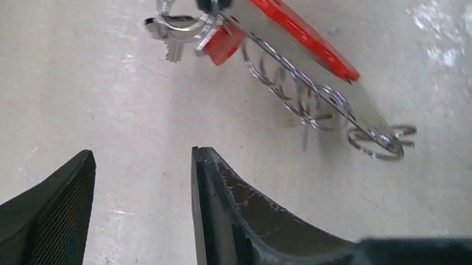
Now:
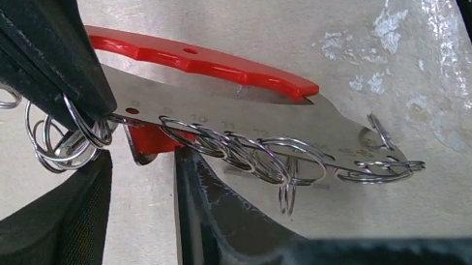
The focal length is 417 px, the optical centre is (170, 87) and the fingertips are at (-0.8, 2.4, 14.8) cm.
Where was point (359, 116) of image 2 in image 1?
[423, 80]
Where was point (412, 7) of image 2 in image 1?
out of view
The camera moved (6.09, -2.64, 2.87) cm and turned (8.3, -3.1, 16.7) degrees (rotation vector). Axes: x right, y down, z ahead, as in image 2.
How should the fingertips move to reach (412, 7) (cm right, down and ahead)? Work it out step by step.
Match in image 1: out of view, so can't triangulate
Depth by eye: about 18.0 cm
Right of the camera: about 10.6 cm
Down from the camera: about -3.5 cm
Offset = (right, down, depth) - fingertips = (10.6, -3.5, 18.0) - (-0.8, 2.4, 14.8) = (11.4, -5.9, 3.2) cm
Between the fingers? no
